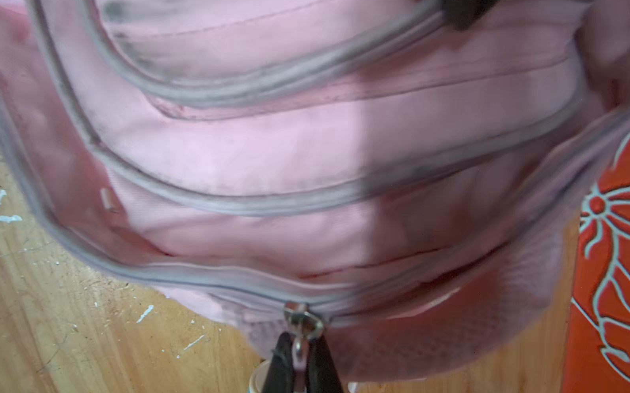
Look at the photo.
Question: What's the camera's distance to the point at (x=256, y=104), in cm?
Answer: 9.1

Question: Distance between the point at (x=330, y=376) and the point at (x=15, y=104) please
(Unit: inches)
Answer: 5.7

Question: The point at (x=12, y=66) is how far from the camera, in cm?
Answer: 9.6

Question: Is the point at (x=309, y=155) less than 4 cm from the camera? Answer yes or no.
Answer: no

